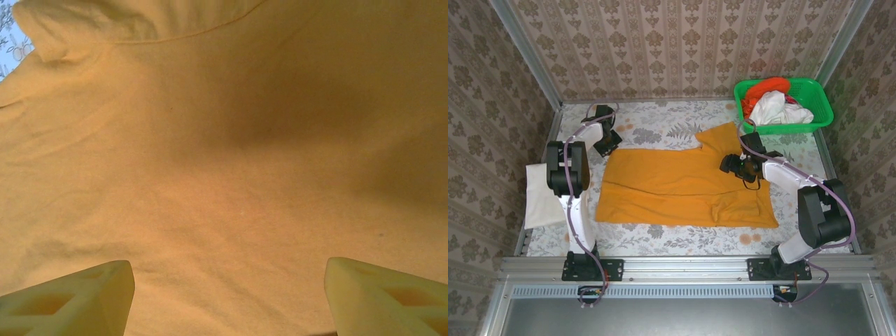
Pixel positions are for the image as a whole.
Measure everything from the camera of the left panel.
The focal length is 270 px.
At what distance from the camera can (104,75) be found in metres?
0.17

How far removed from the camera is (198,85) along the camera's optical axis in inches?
5.71

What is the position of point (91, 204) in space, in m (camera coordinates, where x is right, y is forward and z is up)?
(-0.091, 0.183, -0.024)

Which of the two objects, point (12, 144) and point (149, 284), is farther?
point (12, 144)

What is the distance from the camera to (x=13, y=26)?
19.3cm

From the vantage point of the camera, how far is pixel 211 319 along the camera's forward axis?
15.7 centimetres

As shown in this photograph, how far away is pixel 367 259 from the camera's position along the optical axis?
0.12 meters

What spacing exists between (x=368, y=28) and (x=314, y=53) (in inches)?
0.91

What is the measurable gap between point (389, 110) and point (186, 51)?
4.04 inches

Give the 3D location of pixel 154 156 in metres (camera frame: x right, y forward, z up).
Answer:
(-0.042, 0.160, 0.007)

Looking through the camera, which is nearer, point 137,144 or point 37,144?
point 137,144

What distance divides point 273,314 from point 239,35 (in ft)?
0.47

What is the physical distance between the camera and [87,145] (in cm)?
17.9

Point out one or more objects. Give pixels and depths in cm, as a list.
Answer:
- soft amber-orange short-sleeved shirt (210, 140): 14.6 cm

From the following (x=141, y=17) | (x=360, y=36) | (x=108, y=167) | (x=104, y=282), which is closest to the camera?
(x=104, y=282)

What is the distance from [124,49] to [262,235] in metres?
0.13

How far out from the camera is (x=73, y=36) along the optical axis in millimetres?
170

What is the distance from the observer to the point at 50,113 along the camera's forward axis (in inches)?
7.42
